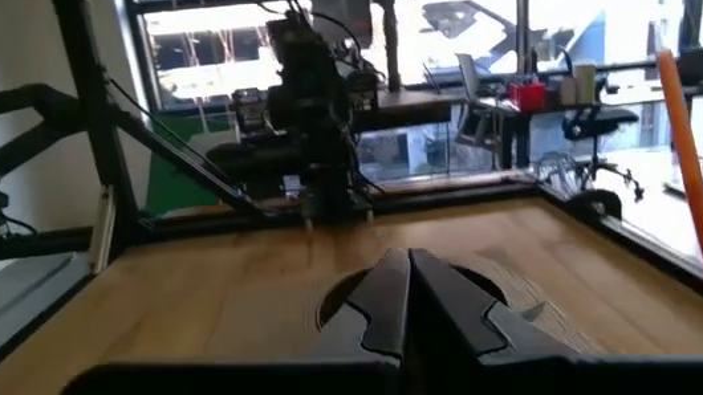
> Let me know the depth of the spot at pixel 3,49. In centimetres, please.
293
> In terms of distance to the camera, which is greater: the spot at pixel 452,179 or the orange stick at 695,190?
spot at pixel 452,179
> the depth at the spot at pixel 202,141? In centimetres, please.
140
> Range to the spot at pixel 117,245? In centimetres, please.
73
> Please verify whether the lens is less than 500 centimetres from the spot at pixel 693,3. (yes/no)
yes
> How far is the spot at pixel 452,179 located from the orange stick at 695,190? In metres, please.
0.74
